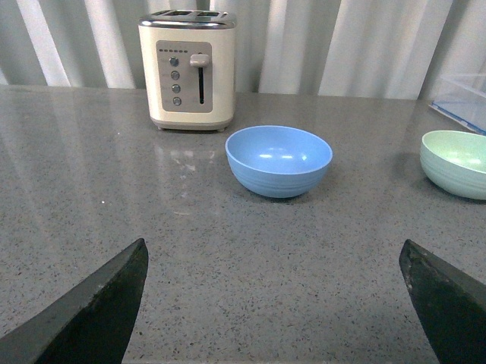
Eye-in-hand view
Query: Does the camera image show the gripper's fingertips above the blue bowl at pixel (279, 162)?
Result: no
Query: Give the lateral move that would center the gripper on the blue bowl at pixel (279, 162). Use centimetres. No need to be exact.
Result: 4 cm right
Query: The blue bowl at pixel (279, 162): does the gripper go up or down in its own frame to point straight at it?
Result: down
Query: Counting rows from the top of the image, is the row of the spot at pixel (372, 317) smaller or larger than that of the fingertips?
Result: larger
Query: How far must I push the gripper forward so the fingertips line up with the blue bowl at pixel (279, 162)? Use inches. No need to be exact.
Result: 13 in
